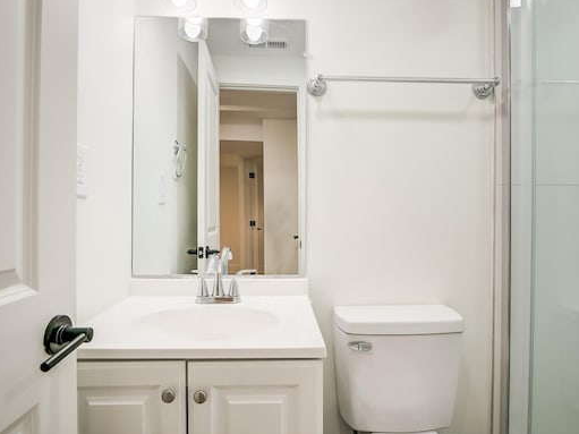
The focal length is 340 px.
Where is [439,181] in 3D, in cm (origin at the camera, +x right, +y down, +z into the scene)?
(59, -14, 133)

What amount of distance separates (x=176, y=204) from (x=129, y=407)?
0.69m

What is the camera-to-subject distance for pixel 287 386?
0.82m

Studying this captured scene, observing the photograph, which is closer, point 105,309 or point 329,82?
point 105,309

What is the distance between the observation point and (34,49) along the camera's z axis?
19.3 inches

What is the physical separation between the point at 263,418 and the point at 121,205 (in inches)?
33.1

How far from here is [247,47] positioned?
128 centimetres

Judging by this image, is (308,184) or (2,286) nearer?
(2,286)

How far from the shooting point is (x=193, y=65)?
4.19 feet

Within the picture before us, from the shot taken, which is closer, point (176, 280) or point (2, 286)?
point (2, 286)

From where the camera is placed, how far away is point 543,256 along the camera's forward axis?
44.7 inches

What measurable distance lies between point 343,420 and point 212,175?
107cm

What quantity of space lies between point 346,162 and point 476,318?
0.81 meters

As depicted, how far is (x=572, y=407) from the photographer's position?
3.34ft

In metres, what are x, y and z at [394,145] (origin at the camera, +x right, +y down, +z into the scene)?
(0.41, -0.28, 1.32)

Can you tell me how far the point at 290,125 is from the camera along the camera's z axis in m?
1.30

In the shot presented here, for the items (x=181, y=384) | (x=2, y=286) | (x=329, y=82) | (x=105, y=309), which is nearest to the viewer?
(x=2, y=286)

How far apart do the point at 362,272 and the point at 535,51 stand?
966mm

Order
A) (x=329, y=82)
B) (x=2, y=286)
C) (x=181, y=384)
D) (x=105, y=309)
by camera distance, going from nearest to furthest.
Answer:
1. (x=2, y=286)
2. (x=181, y=384)
3. (x=105, y=309)
4. (x=329, y=82)

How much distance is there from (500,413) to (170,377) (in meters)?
1.27

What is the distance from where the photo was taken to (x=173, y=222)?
1278 millimetres

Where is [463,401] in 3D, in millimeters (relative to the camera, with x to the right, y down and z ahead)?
(691, 733, 1350)

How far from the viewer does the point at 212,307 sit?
114 cm
